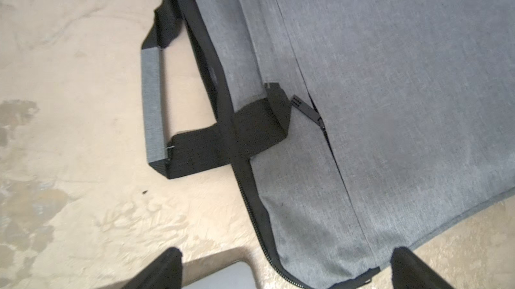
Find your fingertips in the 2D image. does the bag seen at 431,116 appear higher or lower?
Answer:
higher
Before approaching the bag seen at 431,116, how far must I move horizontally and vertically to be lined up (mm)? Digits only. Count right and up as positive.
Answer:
(124, 21)
